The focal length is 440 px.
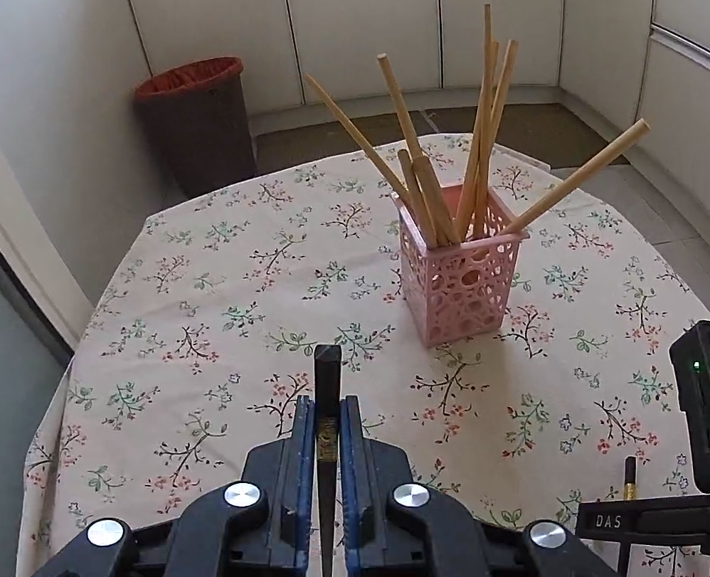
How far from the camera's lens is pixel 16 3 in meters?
0.403

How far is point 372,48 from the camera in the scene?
3.507 feet

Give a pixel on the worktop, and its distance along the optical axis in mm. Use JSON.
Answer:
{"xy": [203, 294], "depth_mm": 409}

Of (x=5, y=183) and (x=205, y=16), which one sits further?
(x=205, y=16)

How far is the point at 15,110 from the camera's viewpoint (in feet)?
1.440

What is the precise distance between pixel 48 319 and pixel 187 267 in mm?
158

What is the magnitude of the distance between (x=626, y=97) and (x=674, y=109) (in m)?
0.183

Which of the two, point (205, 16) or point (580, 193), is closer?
point (580, 193)

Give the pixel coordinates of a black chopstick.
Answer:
[327,450]

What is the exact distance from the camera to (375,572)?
61 millimetres

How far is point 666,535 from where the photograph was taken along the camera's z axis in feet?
0.390

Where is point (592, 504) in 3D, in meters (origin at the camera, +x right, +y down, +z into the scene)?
(0.123, 0.108, 0.181)

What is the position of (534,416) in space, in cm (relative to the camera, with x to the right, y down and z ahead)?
(13.1, 9.1, 28.9)

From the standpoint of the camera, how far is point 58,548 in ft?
0.734

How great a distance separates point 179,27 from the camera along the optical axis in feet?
3.049

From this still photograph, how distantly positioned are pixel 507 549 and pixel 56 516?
1.101ft

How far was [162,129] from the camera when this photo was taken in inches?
34.36

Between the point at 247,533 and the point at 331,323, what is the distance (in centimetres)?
30.1

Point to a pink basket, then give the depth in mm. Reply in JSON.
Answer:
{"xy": [459, 287], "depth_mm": 303}

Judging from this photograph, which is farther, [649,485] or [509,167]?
[509,167]
